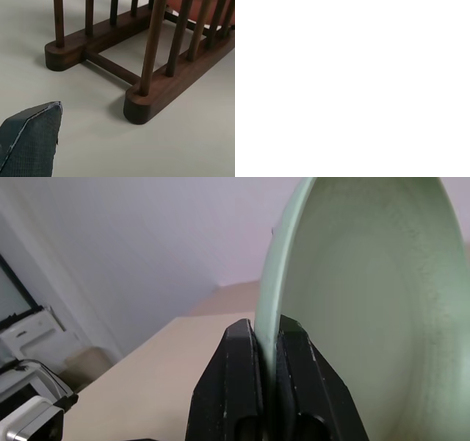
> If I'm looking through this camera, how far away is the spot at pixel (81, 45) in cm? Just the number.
25.5
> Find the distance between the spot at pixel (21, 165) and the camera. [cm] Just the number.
6.9
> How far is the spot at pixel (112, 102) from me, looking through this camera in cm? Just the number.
21.9
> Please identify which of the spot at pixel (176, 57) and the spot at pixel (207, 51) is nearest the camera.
spot at pixel (176, 57)
